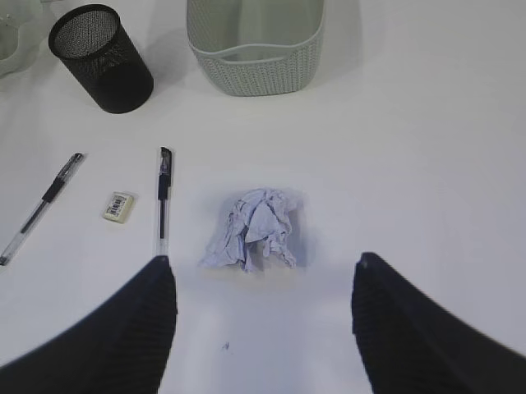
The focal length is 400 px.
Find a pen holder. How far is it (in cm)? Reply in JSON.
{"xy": [90, 41], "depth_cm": 49.4}
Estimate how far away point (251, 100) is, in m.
0.500
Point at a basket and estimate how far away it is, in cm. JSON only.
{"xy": [256, 47], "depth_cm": 40.3}
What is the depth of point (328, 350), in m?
0.369
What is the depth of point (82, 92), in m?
0.548
